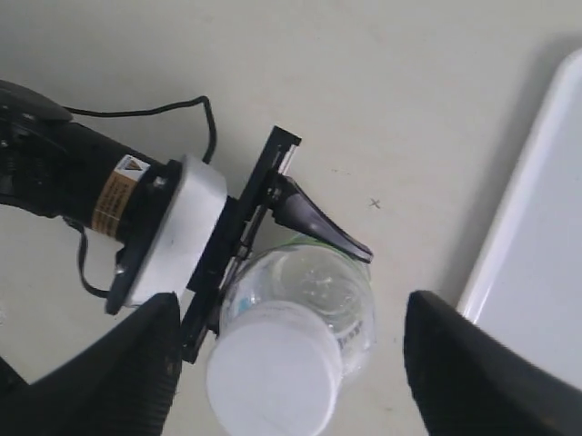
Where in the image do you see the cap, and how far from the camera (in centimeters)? (x=274, y=369), 12.6 cm
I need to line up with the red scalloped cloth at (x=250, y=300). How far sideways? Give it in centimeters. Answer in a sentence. This photo doesn't show any red scalloped cloth.
